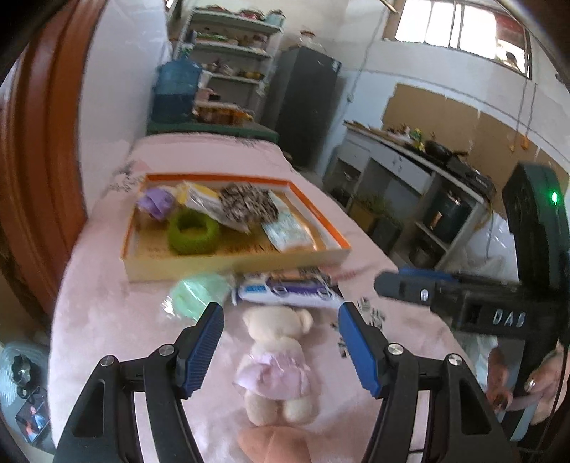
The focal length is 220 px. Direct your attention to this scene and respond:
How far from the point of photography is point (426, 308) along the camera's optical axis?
0.968 feet

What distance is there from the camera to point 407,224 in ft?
3.949

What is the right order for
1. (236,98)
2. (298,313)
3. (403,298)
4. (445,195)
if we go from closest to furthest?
(403,298) < (298,313) < (445,195) < (236,98)

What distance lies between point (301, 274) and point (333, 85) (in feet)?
8.403

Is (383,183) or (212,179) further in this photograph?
(383,183)

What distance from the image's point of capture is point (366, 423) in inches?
5.50

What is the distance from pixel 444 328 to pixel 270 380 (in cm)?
30.4

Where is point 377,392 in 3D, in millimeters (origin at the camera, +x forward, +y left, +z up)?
(62, -35, -53)

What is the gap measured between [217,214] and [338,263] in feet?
0.616

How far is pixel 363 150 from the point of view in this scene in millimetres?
1411

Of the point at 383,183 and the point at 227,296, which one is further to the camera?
the point at 383,183

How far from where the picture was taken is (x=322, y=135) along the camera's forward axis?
7.849 feet

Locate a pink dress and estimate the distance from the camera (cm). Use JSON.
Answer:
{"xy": [276, 359], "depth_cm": 14.5}

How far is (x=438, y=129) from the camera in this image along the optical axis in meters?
1.235

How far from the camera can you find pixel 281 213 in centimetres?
32.8

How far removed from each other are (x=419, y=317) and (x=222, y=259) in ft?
0.957

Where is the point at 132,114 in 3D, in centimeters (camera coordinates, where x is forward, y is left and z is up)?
(49.5, 49.8, 44.6)

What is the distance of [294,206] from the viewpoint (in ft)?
1.418

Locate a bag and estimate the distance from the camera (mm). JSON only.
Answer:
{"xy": [199, 292], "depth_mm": 175}
